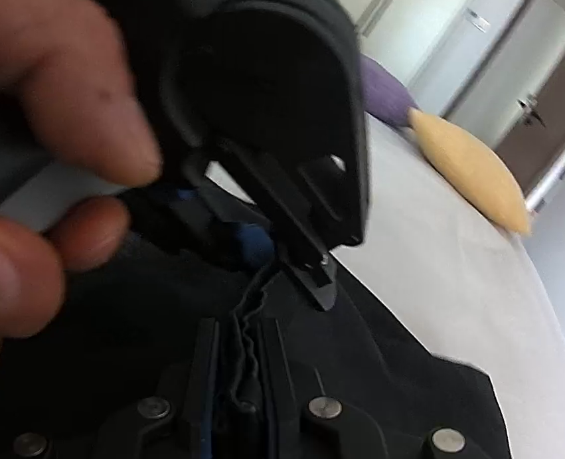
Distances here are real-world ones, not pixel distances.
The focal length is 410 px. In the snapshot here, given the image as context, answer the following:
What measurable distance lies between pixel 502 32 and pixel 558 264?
1680 mm

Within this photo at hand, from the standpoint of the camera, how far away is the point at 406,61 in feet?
7.764

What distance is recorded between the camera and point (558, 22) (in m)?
2.220

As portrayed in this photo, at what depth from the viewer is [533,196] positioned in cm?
235.2

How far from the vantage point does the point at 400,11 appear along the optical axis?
7.417 feet

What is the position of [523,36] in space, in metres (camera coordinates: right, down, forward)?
(1.805, -1.370, 2.365)

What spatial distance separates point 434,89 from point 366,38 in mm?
580

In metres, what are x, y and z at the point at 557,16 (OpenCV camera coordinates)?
(2.090, -1.523, 2.208)

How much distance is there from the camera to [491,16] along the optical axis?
7.448ft

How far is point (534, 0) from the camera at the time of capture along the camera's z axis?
2214mm

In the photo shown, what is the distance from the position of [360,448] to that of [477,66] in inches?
120.36

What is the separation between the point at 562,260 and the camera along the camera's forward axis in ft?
5.962

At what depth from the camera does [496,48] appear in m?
2.471

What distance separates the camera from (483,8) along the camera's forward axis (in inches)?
87.29

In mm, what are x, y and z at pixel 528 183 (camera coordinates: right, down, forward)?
(1612, -281, 2302)
